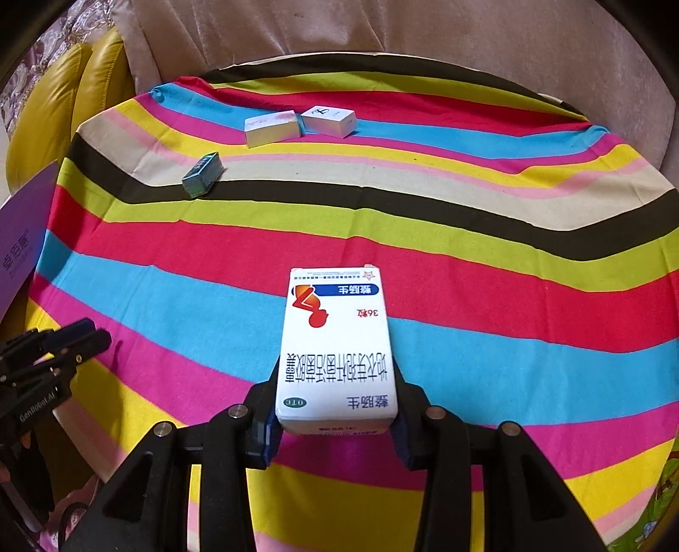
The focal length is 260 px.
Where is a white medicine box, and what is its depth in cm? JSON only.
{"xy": [335, 348], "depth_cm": 8.9}
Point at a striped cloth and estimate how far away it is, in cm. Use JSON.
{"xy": [467, 340], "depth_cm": 15.9}
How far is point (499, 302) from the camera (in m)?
0.175
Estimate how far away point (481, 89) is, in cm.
30.0
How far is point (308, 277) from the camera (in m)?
0.108
